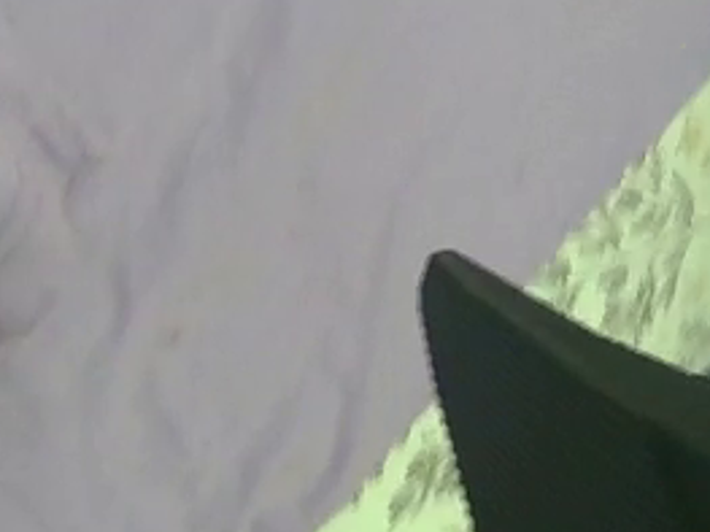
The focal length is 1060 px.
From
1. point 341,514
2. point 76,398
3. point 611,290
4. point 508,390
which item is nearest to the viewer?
point 508,390

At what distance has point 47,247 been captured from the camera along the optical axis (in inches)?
10.29

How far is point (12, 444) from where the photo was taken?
0.887 feet

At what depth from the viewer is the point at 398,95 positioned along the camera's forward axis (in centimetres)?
33.1

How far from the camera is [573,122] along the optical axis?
395mm

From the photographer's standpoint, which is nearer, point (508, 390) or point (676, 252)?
point (508, 390)

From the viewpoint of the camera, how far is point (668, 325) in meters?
0.478

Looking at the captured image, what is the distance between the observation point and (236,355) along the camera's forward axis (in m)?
0.315

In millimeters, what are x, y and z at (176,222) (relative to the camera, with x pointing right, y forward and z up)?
(-48, 287, 12)

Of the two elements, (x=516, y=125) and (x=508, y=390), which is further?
(x=516, y=125)

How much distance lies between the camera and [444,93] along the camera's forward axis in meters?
0.345

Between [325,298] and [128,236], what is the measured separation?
0.077 metres

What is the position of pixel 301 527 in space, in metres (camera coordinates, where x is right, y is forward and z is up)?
(-0.018, 0.352, -0.083)

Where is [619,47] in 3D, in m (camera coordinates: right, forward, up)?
(0.094, 0.402, 0.080)

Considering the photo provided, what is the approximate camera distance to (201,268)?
29.7 cm

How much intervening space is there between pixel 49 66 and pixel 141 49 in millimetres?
27

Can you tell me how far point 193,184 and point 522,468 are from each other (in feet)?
0.607

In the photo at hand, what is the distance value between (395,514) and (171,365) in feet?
0.406

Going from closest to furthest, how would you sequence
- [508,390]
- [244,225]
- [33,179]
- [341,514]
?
[508,390] → [33,179] → [244,225] → [341,514]

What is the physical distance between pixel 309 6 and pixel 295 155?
0.141 ft

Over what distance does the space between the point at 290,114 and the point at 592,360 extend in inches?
8.13

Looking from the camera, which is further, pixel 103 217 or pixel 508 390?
pixel 103 217

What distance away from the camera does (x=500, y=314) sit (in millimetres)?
123
